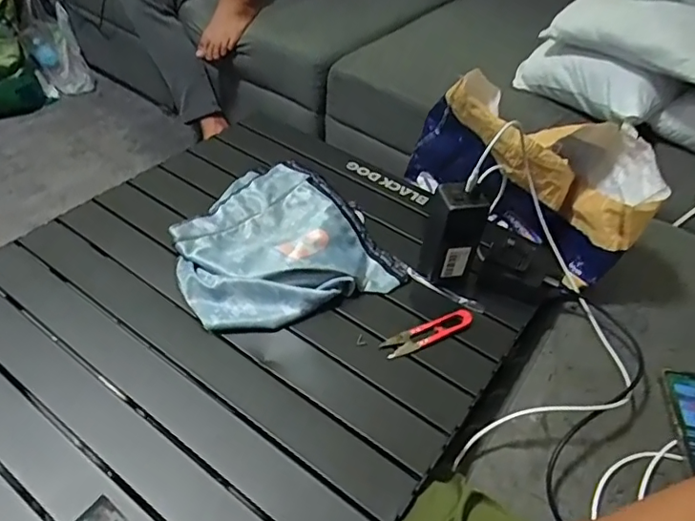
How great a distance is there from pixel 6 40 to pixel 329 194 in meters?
1.34

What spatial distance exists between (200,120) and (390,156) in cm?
63.2

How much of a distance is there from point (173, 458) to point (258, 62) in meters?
1.10

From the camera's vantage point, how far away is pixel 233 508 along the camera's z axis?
1.621 ft

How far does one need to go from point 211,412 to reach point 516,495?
0.33 metres

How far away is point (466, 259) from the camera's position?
0.68 meters

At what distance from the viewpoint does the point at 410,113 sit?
1.21 metres

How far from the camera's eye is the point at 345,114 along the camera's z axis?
1.35 meters

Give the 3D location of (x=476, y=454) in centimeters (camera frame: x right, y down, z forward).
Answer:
(14.5, 21.8, 60.7)

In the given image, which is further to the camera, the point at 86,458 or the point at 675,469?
the point at 675,469

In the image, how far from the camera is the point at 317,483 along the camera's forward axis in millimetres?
513

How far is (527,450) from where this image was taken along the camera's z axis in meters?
0.60

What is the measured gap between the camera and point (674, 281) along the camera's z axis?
789 mm

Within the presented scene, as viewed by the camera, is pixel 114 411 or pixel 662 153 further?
pixel 662 153

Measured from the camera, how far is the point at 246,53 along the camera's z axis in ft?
4.51

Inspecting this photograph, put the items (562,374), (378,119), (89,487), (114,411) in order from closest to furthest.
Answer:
(89,487), (114,411), (562,374), (378,119)

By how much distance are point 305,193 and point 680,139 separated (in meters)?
0.76

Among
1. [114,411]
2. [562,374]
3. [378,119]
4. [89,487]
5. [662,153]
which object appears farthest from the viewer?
[378,119]

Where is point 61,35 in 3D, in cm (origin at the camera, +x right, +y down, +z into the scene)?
(-92.2, -72.5, 174.5)

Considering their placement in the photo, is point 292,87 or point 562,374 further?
point 292,87

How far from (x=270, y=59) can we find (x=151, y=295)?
34.16 inches

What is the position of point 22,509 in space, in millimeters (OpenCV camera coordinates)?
(-288, 220, 479)

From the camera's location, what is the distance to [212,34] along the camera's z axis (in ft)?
4.52
